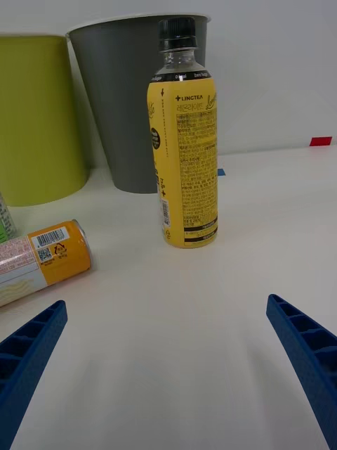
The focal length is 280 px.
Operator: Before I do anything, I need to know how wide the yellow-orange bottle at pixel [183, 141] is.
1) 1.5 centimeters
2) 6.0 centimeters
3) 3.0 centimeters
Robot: 2
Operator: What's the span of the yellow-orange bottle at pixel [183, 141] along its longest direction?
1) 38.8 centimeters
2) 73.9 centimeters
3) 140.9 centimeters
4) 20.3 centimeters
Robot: 4
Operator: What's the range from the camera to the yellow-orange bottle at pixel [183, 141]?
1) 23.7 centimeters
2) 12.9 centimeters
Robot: 1
